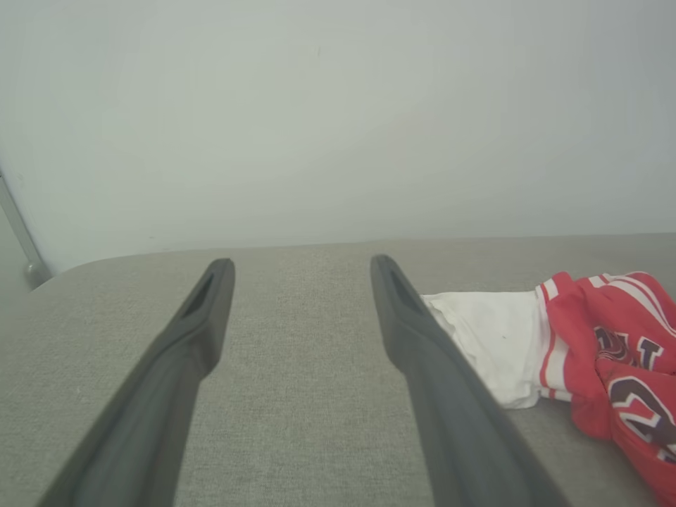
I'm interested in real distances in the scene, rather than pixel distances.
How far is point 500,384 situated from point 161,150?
0.652 meters

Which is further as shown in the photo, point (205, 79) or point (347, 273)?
point (205, 79)

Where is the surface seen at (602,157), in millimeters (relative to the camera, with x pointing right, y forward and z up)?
(485, 637, 177)

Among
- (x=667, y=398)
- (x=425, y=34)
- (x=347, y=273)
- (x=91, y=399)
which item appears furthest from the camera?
(x=425, y=34)

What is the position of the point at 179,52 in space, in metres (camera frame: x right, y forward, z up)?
(-0.266, 0.546, 0.340)

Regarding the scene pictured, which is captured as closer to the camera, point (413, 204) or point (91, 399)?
point (91, 399)

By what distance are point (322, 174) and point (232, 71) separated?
0.235 meters

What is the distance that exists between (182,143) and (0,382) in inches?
18.49

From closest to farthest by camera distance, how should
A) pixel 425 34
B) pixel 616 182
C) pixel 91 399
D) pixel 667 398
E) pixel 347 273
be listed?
pixel 667 398, pixel 91 399, pixel 347 273, pixel 425 34, pixel 616 182

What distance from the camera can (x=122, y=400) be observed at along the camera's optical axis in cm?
6.0

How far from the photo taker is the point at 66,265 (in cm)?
74.6

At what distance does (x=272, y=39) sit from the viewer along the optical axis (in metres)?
0.541

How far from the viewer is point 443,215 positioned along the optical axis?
0.688 m

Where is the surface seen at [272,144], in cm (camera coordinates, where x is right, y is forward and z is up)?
(-12.1, 62.1, 20.3)

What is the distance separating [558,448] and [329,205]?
53.0 centimetres

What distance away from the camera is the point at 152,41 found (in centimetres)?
53.7

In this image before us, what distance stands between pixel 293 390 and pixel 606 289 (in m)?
0.261

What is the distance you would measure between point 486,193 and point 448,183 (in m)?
0.080

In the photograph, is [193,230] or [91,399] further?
[193,230]

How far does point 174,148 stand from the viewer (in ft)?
2.041

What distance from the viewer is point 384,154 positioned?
631 mm

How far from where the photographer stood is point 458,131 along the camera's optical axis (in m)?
0.612

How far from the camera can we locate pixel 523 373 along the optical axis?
26.8 cm
